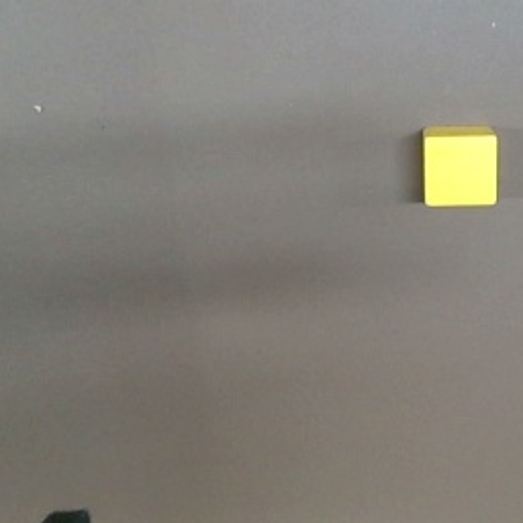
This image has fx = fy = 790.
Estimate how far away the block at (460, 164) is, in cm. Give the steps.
Actual size ≈ 5.6 cm
Edges: (460, 127), (460, 207)
Apparent size = 207 − 127 = 80 px
Depth = focal length × actual size ÷ apparent size = 790 × 5.6 ÷ 80 = 55.3 cm
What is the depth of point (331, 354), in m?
0.647
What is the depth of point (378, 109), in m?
0.590
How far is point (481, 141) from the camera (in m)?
0.550
